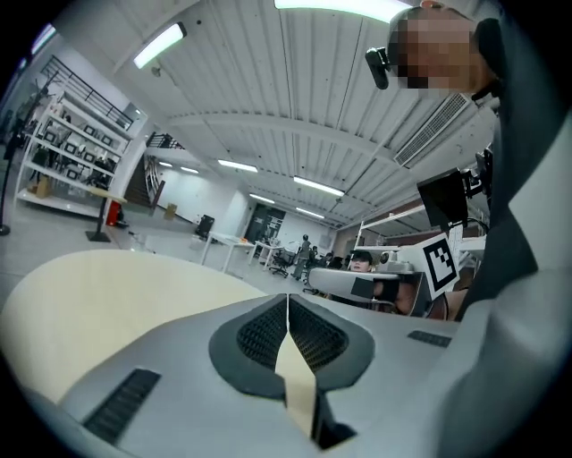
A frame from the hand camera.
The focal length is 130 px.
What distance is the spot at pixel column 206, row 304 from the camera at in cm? 44 cm
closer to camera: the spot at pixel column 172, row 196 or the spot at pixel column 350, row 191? the spot at pixel column 350, row 191
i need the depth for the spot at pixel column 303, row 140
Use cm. 230 cm
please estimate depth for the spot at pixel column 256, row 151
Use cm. 308 cm
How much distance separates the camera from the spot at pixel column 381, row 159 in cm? 170 cm
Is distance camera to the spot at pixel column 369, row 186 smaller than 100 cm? no
